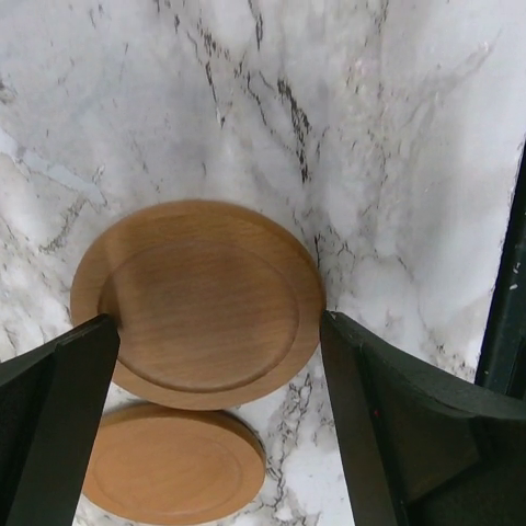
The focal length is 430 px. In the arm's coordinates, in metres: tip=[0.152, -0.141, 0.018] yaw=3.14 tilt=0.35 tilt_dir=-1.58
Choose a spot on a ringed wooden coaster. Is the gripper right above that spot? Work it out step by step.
Ringed wooden coaster: pixel (210, 290)
Spot straight below the gripper: (217, 320)
Gap right in the image ≈ -0.002 m
Gap up in the image ≈ 0.012 m
Image right, in the arm's axes = (cos(yaw), sin(yaw)) = (cos(3.14), sin(3.14)) = (-1.000, 0.002)
Image up, in the arm's axes = (-sin(yaw), cos(yaw)) = (-0.002, -1.000)
Move = gap right × image right + gap up × image up = -0.002 × (-1.000, 0.002) + 0.012 × (-0.002, -1.000) = (0.002, -0.012) m
New position = tip + move = (0.152, -0.141) + (0.002, -0.012) = (0.154, -0.153) m
Distance to move = √(0.002² + (-0.012)²) = 0.012 m
Lined up (within 0.02 m)? 0.012 < 0.02, so yes
